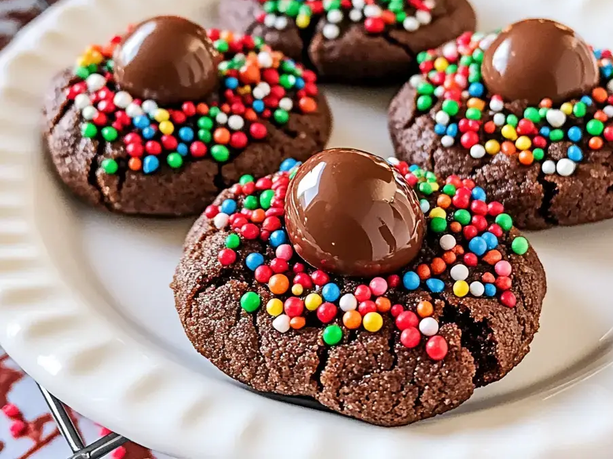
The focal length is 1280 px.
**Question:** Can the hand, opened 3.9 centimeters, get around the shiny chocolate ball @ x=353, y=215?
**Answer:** yes

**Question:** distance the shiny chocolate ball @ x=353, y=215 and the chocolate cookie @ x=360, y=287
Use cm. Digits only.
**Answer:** 1.2

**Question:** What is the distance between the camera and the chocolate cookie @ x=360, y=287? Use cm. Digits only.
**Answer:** 20.5

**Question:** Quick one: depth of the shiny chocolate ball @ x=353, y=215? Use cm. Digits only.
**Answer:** 20.3

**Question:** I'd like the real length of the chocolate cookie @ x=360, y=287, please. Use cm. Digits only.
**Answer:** 5.9

